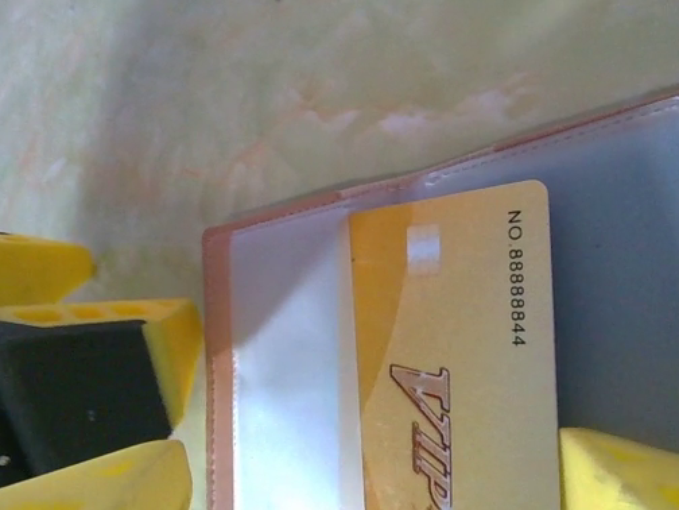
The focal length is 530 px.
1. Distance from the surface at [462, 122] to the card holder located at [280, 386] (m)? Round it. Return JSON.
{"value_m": 0.08}
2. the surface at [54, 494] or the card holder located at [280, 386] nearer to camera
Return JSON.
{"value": "surface at [54, 494]"}
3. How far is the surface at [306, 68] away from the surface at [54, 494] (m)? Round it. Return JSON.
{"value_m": 0.13}
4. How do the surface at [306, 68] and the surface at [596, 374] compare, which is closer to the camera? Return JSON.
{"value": "surface at [596, 374]"}
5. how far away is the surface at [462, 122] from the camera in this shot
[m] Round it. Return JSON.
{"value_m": 0.12}
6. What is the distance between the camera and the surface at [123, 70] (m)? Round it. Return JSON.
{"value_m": 0.24}
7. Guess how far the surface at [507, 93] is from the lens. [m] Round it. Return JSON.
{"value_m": 0.11}
